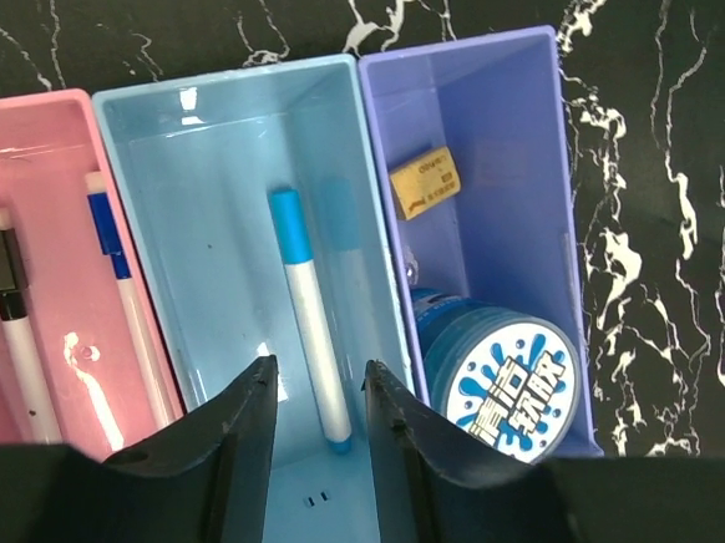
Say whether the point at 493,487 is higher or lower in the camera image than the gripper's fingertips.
lower
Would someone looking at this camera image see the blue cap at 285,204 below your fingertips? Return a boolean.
false
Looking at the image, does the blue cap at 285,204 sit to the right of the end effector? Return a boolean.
false
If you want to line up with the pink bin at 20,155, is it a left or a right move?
left
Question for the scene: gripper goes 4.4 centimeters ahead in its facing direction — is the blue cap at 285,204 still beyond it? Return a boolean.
true
